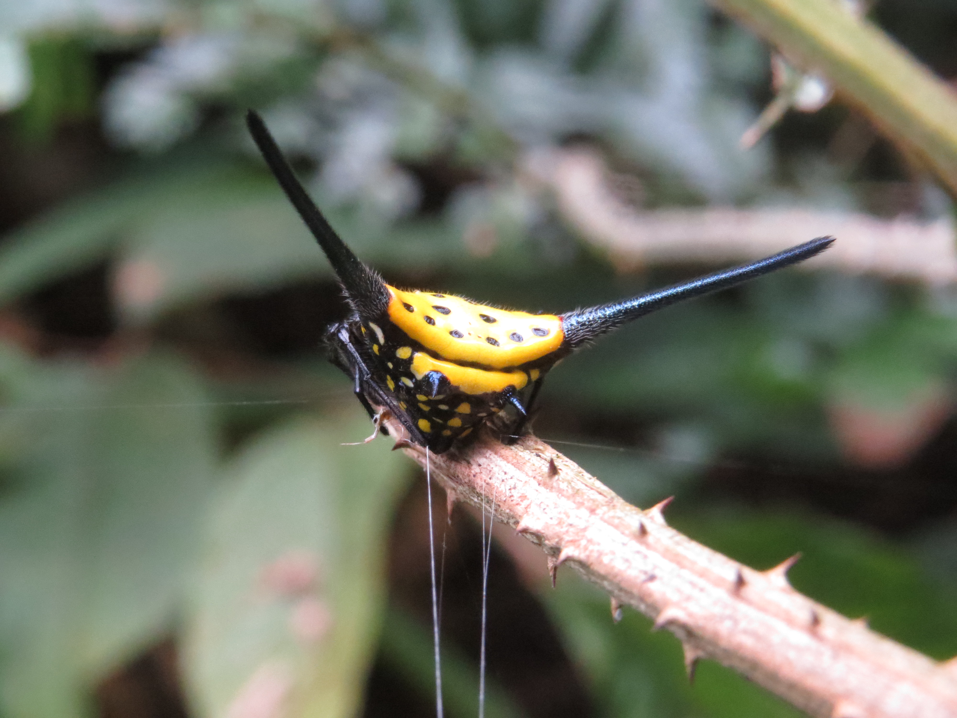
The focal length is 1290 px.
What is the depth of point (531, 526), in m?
0.045
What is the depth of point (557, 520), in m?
0.045
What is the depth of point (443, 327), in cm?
5.4
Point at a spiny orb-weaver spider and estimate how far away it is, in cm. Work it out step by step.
Location: (461, 336)
Edges: (332, 327), (820, 250)
Span in the image = sqrt((820 - 332)^2 + (327 - 250)^2) = 494 px
Physical span: about 2.1 cm
Distance from the camera = focal length * physical span / span in the image = 1290 * 2.1 / 494 = 5.5 cm
